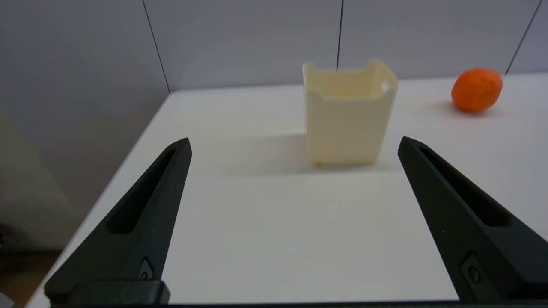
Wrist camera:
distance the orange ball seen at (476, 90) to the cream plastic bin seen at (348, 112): 290 mm
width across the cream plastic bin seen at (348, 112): 109 mm
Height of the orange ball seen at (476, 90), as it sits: 71 mm
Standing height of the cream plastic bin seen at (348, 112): 117 mm
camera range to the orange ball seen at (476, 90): 478 mm
